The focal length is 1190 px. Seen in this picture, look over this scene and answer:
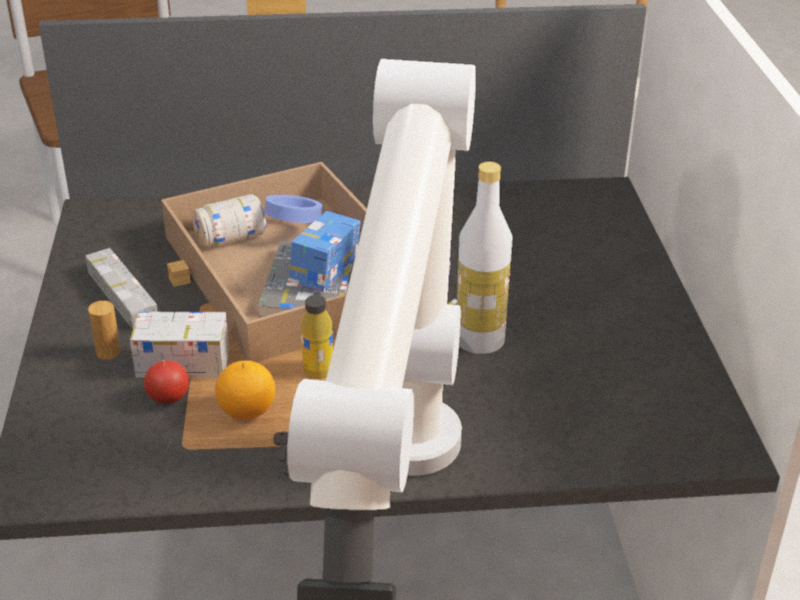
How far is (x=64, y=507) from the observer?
1543 mm

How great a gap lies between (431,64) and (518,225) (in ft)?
2.454

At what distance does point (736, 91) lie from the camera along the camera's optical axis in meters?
1.690

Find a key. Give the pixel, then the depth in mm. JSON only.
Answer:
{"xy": [281, 442], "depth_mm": 1642}

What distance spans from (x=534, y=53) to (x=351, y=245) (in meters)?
0.552

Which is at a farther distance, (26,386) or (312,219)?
(312,219)

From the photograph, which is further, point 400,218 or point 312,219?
point 312,219

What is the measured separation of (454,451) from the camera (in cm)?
160.6

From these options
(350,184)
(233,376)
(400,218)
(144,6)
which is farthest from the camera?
(144,6)

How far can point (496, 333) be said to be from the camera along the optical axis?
1800 mm

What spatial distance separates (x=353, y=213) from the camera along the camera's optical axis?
2060 mm

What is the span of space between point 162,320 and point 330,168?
64.6cm

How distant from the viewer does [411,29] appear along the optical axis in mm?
2148

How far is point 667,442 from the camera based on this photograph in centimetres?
165.2

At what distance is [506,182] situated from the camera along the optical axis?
224.3cm

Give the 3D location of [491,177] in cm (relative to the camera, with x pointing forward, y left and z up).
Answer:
(166.3, -12.8, 17.1)

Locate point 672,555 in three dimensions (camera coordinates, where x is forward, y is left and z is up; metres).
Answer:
(2.100, -0.480, -0.450)

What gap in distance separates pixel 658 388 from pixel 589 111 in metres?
0.720
